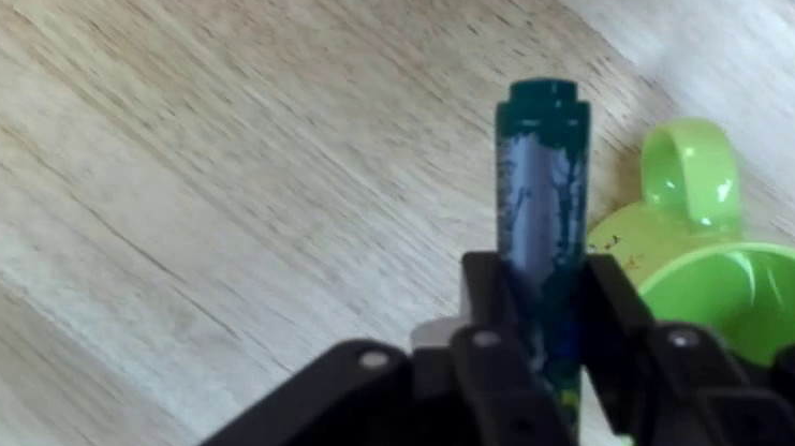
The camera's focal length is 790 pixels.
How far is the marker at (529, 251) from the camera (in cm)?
15.4
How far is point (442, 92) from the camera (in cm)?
33.2
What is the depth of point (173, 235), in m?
0.353
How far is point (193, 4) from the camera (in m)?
0.332
